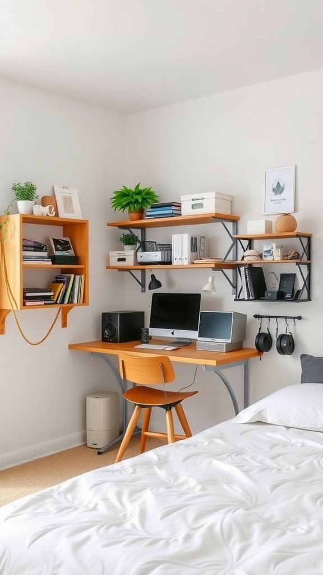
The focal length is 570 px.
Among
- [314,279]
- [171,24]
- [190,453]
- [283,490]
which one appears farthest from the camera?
[314,279]

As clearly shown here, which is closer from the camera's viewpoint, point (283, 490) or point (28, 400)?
point (283, 490)

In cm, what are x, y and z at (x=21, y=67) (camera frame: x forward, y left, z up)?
(382, 93, 146)

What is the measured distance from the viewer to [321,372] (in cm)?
357

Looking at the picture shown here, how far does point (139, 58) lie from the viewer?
12.0 feet

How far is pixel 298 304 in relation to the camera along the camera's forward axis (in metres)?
4.00

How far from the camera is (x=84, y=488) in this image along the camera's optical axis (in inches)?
85.4

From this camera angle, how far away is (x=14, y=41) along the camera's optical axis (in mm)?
3385

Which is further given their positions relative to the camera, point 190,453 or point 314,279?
point 314,279

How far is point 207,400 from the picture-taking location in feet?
14.8

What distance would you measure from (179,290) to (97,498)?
2.74 meters

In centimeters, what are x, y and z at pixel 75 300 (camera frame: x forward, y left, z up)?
(427, 64, -10)

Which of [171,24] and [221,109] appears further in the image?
[221,109]

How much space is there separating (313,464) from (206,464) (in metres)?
0.46

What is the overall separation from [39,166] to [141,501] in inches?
115

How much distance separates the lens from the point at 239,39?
131 inches

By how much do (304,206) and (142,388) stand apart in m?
1.70

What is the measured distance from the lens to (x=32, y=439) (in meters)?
4.29

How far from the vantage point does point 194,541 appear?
5.64ft

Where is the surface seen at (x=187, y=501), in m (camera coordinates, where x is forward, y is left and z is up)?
(2.04, -0.09, -0.76)

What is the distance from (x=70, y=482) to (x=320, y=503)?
3.08 feet

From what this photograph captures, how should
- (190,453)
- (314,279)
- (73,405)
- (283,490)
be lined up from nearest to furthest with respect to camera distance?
(283,490) → (190,453) → (314,279) → (73,405)

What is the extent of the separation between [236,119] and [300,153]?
604 millimetres
